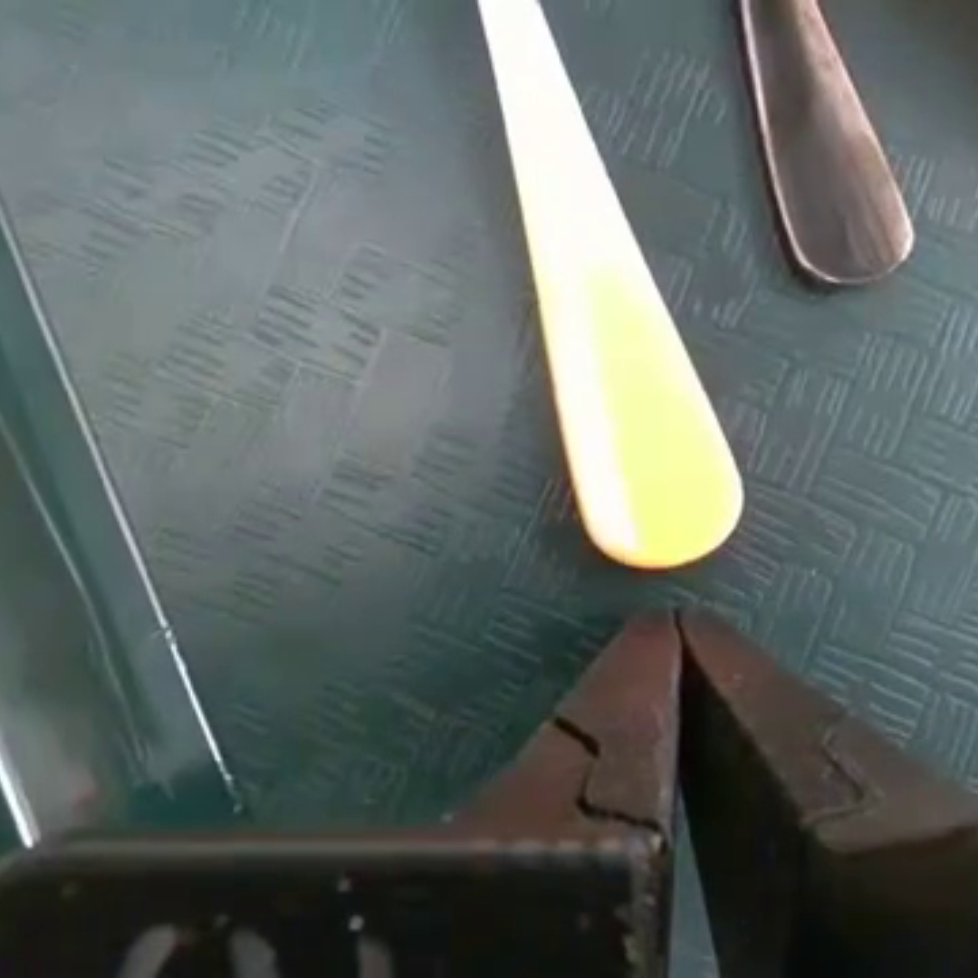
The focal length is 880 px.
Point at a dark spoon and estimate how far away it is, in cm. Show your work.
Position in the image: (832, 180)
Edges: (763, 152), (871, 122)
Size in pixels = √((871 − 763)² + (152 − 122)²) = 112 px
Actual size ≈ 1.5 cm
Depth = focal length × actual size ÷ size in pixels = 880 × 1.5 ÷ 112 = 11.8 cm
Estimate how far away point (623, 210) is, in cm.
11.6
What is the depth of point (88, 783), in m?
0.104
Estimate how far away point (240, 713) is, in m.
0.110
